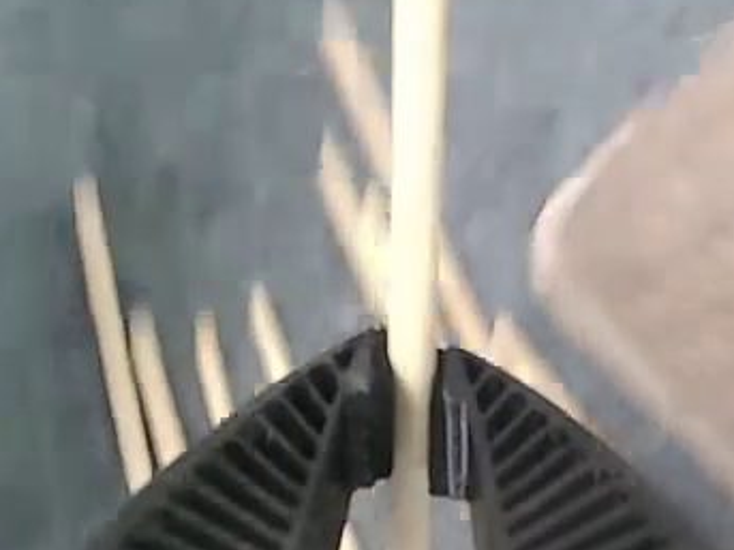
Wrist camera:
Q: How far does the camera sit from the surface at (354, 292)?
A: About 259 millimeters.
Q: How far does the camera sit from the surface at (93, 262)?
A: About 257 millimeters.
Q: How far does the camera sit from the surface at (210, 13)?
A: About 276 millimeters.
